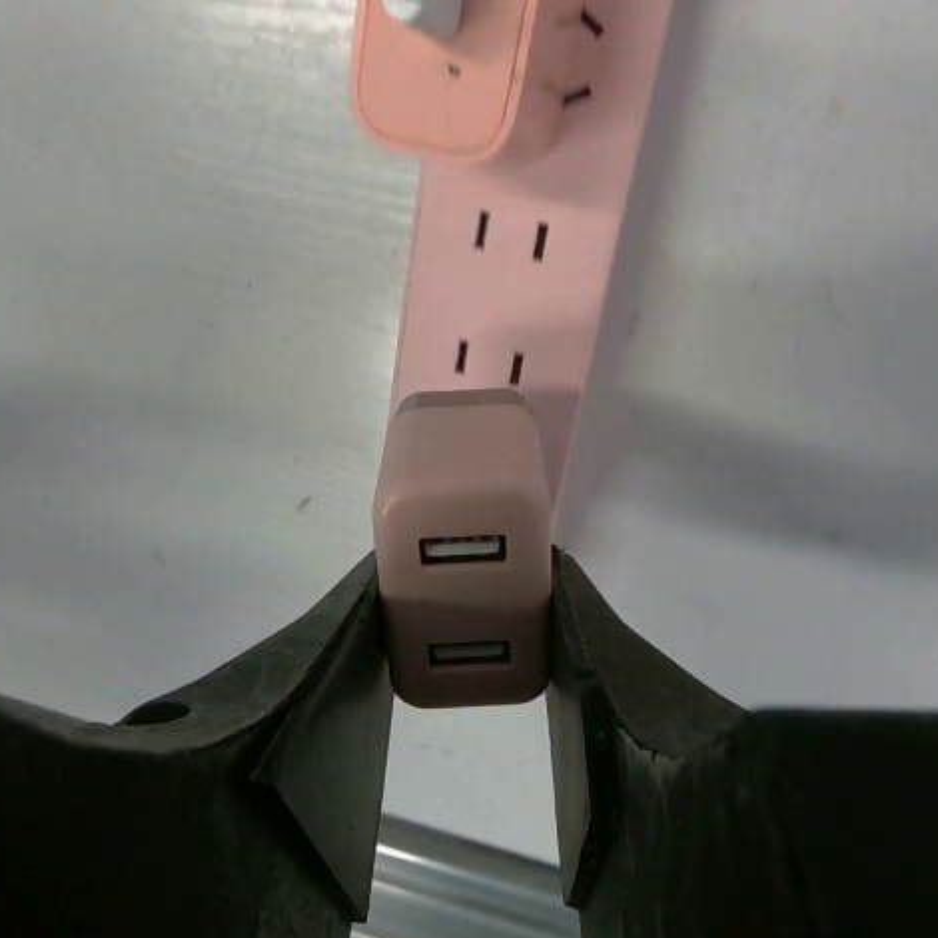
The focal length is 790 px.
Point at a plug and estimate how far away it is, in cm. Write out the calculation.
Location: (460, 499)
Opposite edges: (376, 547), (549, 547)
Apparent size = 549 - 376 = 173 px
Actual size ~ 2.5 cm
Distance from the camera = focal length * actual size / apparent size = 790 * 2.5 / 173 = 11.4 cm
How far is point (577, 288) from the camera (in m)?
0.166
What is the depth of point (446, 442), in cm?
12.4
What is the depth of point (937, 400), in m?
0.184
